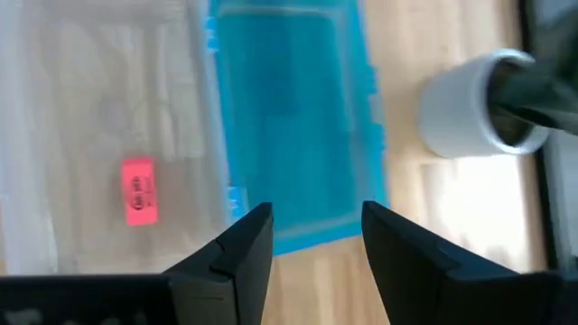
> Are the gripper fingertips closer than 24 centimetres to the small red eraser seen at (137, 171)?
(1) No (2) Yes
(2) Yes
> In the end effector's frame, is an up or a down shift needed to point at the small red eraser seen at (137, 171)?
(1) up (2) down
(2) down
